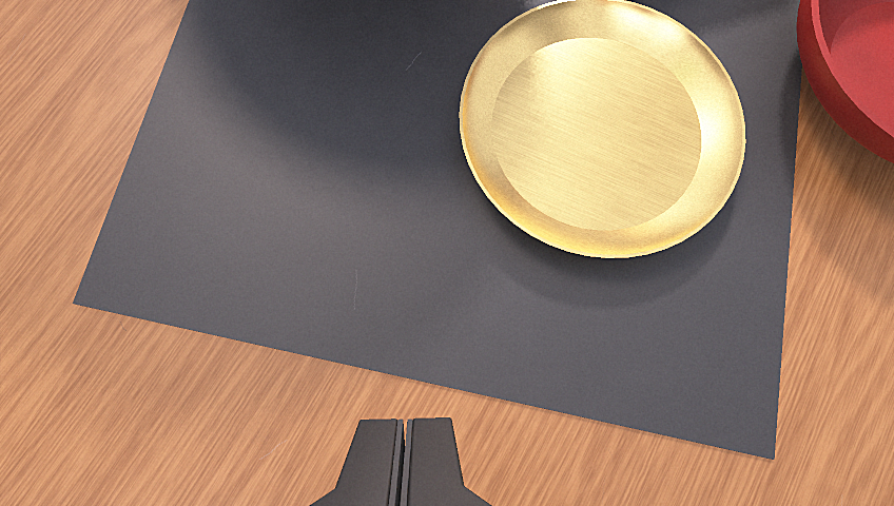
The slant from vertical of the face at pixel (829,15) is 61 deg.
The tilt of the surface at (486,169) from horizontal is 35 deg.
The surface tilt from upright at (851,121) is 11 deg.
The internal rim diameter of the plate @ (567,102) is 0.133m.
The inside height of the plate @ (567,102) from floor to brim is 0.011m.
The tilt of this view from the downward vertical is 15 deg.
